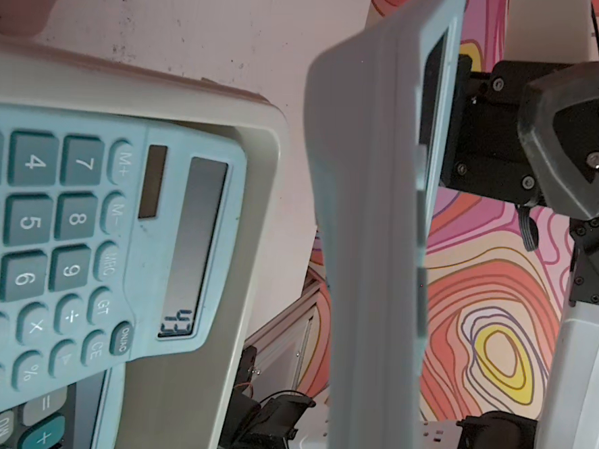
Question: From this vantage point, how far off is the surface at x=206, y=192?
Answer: Around 25.1 cm.

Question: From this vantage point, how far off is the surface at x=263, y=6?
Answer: Around 44.0 cm.

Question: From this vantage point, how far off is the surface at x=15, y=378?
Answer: Around 21.0 cm.

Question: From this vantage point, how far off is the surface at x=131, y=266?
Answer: Around 23.7 cm.

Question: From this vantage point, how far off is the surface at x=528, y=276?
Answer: Around 64.7 cm.

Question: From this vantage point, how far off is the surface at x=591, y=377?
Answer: Around 31.3 cm.

